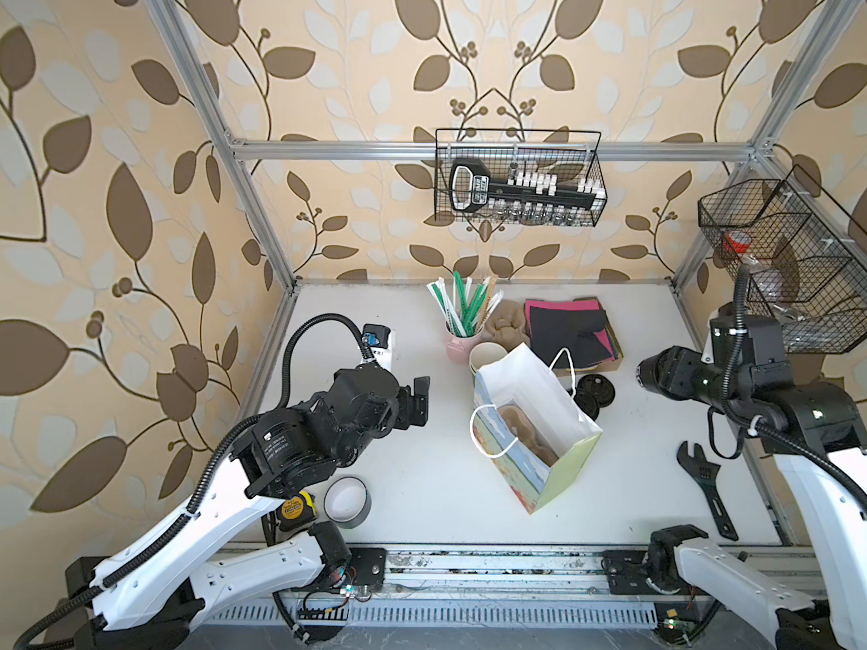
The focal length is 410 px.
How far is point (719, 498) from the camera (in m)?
0.831
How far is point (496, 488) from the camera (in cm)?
85.6
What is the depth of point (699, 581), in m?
0.600
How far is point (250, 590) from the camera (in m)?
0.537
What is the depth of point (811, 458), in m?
0.388
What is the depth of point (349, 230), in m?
1.129
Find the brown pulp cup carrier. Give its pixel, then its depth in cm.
(521, 426), 90.5 cm
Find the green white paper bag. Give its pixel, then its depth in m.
(538, 434), 0.876 m
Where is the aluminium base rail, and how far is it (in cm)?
(373, 571), 75.0 cm
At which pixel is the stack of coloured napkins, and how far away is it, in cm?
(563, 334), 101.9 cm
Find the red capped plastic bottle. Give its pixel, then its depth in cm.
(737, 241), 88.9 cm
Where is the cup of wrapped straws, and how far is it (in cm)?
(464, 306), 99.1 cm
